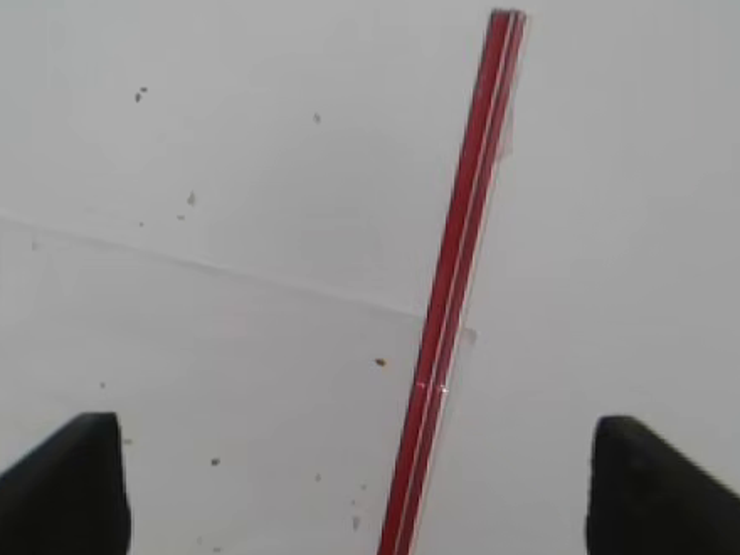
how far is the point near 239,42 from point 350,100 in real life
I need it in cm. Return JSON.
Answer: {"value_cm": 3.7}
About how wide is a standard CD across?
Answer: About 12 centimetres
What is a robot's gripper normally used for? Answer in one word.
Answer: Grasping
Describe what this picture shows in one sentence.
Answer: A long, thin red strip with a clear edge lies across a pale, creased surface dotted with small dark specks, with two dark gripper tips at the bottom corners.
